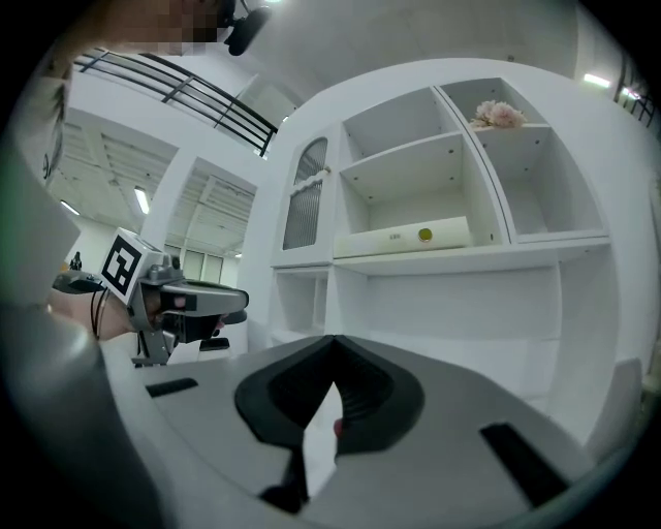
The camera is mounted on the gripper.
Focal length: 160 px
Tell me the distance from the viewpoint to the point at <327, 138>. Give it in m. approx. 0.55 metres
Is the point at <300, 334> less than 0.3 metres away from where the picture was taken? nope
Need the farther of the point at <200, 162> and the point at <428, 167> from the camera. the point at <200, 162>
Tell which is farther away: the point at <426, 259> or the point at <418, 176>. the point at <418, 176>
distance the point at <300, 334> and the point at <428, 167>
Give it in m. approx. 0.73 metres
Give the depth of the point at <389, 315> relative to the camera. Give it in m. approx. 0.51 metres
